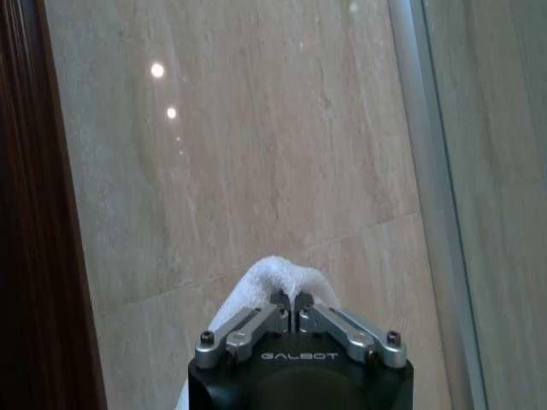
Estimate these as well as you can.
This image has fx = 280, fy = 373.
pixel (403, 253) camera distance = 0.532 metres
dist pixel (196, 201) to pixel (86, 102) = 0.203 metres
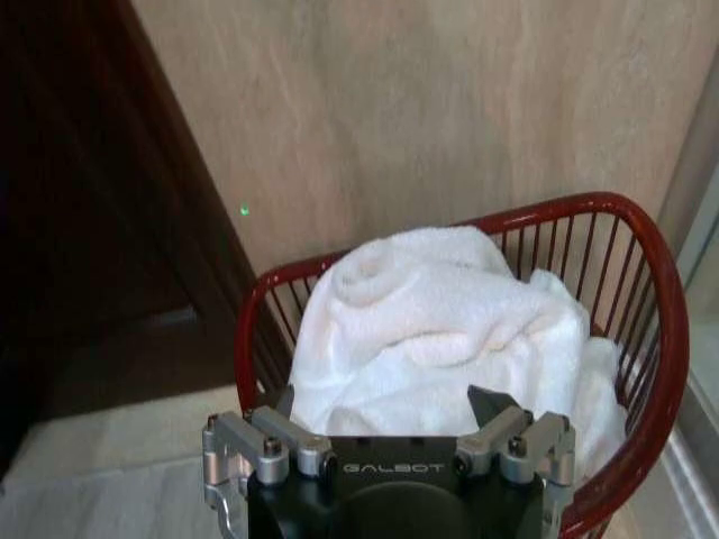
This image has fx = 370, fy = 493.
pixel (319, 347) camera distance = 0.373 metres
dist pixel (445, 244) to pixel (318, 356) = 0.158 metres
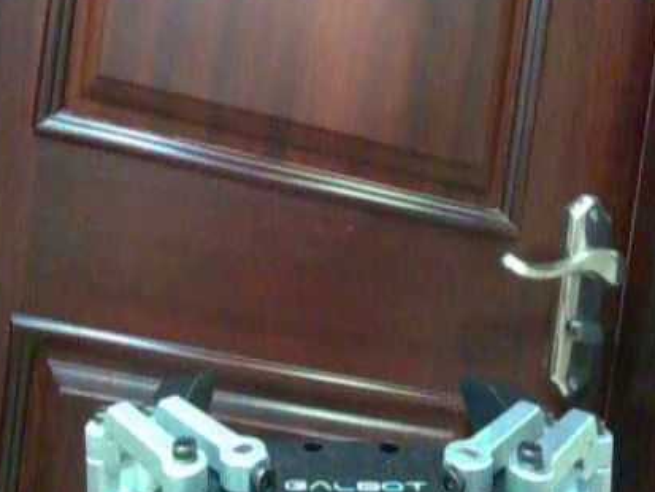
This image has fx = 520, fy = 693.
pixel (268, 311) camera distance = 0.488 metres
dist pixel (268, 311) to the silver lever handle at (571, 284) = 0.291 metres
